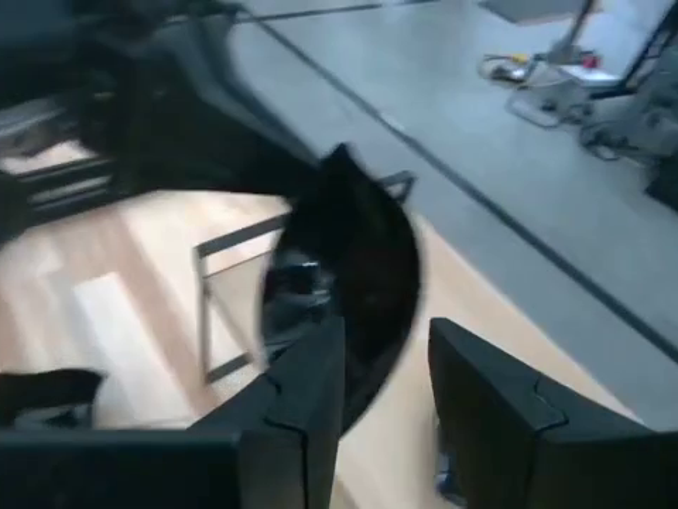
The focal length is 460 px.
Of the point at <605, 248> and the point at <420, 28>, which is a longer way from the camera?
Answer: The point at <420, 28>.
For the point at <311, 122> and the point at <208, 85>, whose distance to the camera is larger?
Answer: The point at <311, 122>.
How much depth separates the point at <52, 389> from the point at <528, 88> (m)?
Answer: 2.79 m.
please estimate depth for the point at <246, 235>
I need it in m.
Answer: 0.33 m.
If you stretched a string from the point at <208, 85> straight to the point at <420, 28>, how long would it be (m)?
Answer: 3.88 m.
